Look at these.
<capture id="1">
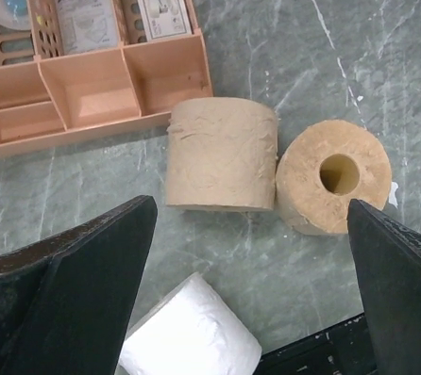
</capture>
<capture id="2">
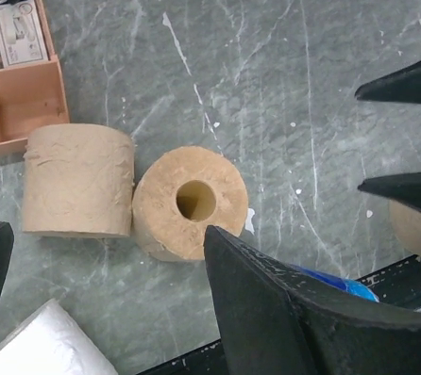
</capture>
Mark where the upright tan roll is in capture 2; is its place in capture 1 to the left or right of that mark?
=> right
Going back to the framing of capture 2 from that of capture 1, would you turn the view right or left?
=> right
